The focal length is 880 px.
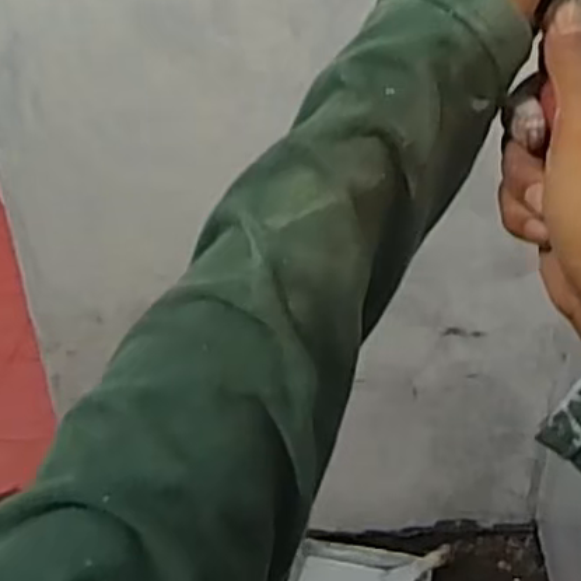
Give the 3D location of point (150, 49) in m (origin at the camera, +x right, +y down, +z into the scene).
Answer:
(-0.187, -0.325, 1.195)

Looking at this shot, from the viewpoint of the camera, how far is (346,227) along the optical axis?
1.093 feet

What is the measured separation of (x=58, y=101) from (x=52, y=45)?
8.2 centimetres

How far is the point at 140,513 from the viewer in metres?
0.306

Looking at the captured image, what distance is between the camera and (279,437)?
1.112ft

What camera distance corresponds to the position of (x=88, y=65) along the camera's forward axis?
47.66 inches

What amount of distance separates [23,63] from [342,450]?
903mm

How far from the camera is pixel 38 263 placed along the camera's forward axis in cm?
138.9

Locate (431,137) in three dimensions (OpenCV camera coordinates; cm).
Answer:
(5.7, -6.1, 34.6)

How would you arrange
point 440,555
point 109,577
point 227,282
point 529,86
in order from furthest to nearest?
point 440,555
point 529,86
point 227,282
point 109,577

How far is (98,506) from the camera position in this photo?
30.0 centimetres

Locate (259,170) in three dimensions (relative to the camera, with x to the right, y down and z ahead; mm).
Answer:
(-12, -47, 345)

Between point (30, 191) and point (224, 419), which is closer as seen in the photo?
point (224, 419)

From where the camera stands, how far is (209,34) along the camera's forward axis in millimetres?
1180

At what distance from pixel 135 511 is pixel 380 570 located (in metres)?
1.551

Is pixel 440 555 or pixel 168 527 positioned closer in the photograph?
pixel 168 527

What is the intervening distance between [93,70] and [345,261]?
0.971m

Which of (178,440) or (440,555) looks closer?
(178,440)

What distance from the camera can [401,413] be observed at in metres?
1.618

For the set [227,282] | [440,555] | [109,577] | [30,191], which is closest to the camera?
[109,577]

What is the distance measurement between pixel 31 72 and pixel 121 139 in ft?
0.481

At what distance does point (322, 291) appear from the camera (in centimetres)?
33.1

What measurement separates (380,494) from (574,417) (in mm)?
1442
